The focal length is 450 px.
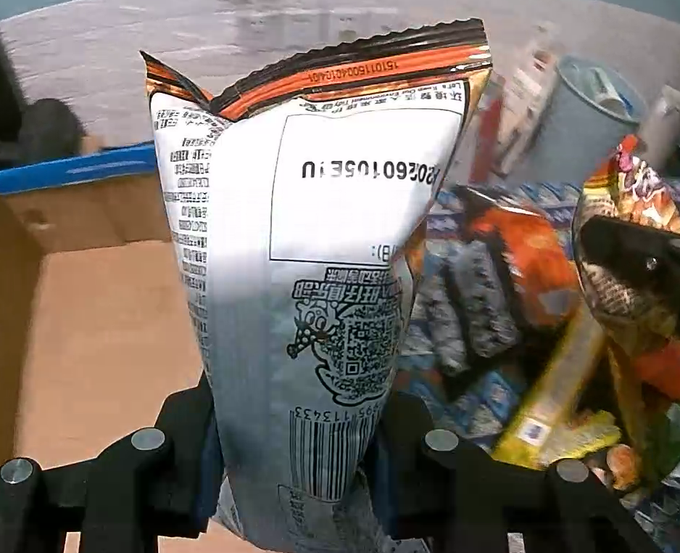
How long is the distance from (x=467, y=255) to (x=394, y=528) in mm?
271

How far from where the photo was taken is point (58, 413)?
0.934ft

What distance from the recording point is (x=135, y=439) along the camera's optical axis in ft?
0.252

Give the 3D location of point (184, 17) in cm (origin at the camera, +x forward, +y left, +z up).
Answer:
(70.3, 28.7, 49.1)

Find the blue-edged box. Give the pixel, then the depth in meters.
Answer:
(55, 332), 0.318 meters

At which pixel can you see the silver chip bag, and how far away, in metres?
[309, 303], 0.075 metres

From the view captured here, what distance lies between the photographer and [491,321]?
0.295 meters

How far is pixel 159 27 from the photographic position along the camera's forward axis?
2.316ft

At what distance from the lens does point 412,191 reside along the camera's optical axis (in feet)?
0.241

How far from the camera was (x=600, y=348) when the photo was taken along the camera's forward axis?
1.007 feet

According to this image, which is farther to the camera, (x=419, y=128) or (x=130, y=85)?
(x=130, y=85)

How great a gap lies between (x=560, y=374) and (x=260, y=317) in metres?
0.293

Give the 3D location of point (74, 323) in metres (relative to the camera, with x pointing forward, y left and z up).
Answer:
(0.326, 0.221, -0.044)

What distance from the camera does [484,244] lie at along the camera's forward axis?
0.313 m

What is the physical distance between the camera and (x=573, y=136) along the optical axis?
0.858m

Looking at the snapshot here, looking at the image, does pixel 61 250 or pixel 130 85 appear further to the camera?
pixel 130 85

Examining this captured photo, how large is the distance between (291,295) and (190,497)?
0.135 ft

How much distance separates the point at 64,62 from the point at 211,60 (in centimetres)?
31.8

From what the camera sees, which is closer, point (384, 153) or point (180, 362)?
point (384, 153)
